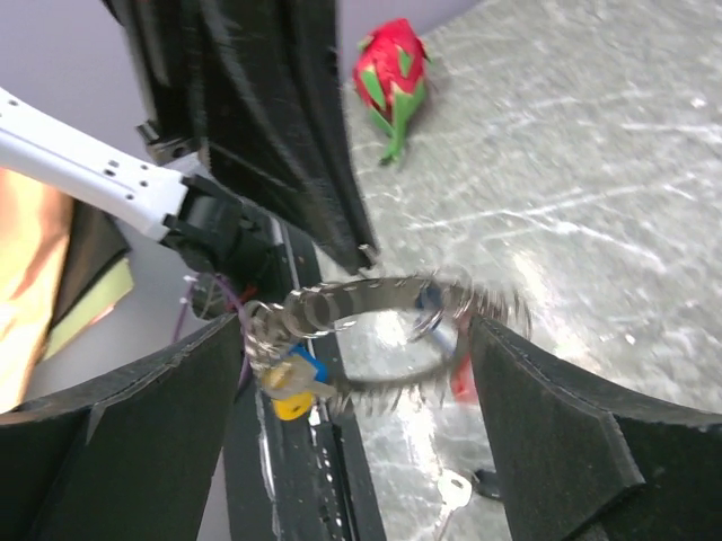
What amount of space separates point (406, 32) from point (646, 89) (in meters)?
0.281

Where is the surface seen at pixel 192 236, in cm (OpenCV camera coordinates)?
(-17.8, -3.2, 44.4)

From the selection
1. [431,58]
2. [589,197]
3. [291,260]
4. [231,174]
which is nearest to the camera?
[231,174]

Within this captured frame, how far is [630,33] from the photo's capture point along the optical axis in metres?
0.507

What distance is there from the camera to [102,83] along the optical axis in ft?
2.044

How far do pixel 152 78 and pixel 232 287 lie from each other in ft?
1.372

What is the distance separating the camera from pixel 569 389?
0.082 metres

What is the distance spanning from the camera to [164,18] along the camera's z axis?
0.444ft

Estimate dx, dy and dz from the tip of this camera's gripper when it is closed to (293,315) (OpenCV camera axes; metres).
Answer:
(-0.025, 0.001, 0.031)

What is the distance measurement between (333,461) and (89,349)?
43.1cm

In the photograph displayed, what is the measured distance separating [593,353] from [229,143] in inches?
13.35

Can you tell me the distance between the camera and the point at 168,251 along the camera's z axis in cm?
66.0

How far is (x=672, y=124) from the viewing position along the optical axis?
43.7 cm

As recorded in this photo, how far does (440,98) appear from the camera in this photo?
0.582m

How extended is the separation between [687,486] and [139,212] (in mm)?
465

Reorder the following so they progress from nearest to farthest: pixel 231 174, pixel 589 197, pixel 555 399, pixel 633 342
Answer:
pixel 555 399 < pixel 231 174 < pixel 633 342 < pixel 589 197

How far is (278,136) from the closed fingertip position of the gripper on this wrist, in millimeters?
70

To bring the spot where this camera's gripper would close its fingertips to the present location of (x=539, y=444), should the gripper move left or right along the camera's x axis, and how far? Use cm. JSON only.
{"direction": "right", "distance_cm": 3.8}

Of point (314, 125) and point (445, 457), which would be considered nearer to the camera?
point (314, 125)

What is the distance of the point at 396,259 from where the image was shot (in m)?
0.498

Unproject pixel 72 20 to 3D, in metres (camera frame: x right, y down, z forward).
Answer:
(-0.374, -0.312, 0.553)

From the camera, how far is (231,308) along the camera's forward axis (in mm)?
555

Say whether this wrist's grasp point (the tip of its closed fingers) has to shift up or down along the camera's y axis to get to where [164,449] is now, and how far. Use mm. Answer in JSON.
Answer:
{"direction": "down", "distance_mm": 19}

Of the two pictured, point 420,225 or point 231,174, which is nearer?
point 231,174

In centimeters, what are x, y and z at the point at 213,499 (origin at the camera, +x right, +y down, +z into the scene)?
(-16.0, 23.8, 45.2)

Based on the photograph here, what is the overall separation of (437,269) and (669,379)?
0.224 meters

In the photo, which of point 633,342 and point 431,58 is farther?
point 431,58
